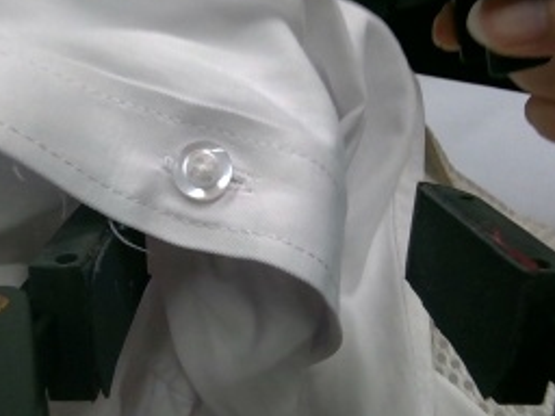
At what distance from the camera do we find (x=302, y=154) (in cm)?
8.2

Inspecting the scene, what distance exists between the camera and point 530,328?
0.073 metres

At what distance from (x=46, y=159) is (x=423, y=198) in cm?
7.0

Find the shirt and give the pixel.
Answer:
(98, 72)

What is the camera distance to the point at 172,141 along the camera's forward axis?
80 mm

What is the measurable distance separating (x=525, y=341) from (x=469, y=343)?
0.037 feet

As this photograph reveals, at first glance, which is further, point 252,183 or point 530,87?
point 530,87

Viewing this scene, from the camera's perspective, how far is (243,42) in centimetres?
8.9

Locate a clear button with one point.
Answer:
(202, 170)

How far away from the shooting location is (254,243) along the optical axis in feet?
0.253

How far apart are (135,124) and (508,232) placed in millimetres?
66

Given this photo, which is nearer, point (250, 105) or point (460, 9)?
point (250, 105)

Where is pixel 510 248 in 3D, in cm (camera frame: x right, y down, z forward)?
(3.6, 0.6, 7.7)

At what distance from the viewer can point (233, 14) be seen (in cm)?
8.9

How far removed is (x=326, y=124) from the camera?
0.085m

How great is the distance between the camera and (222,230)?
0.255ft

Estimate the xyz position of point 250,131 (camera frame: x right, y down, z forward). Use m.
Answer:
(-0.005, -0.013, 0.081)
